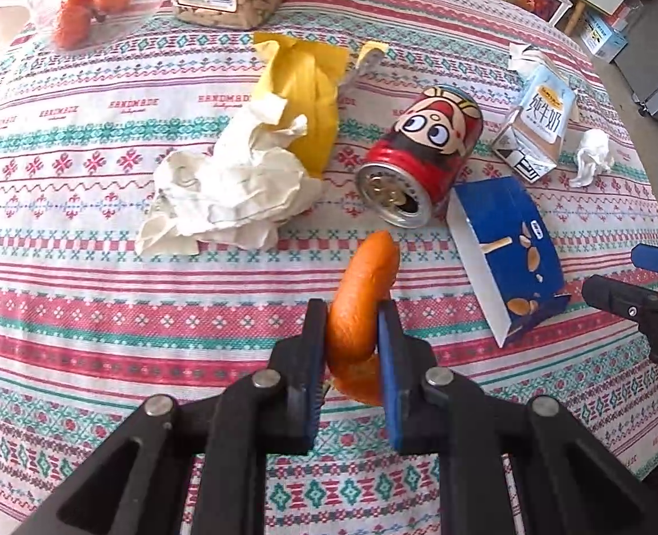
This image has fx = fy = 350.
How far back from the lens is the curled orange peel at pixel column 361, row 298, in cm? approx. 11.3cm
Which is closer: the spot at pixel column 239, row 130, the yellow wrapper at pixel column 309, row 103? the spot at pixel column 239, row 130
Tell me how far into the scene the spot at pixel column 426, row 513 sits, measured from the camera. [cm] approx. 15.7cm
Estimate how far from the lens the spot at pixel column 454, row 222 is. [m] approx. 0.204m
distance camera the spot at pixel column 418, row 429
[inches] approx. 2.7in
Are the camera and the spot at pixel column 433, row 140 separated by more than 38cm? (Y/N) N
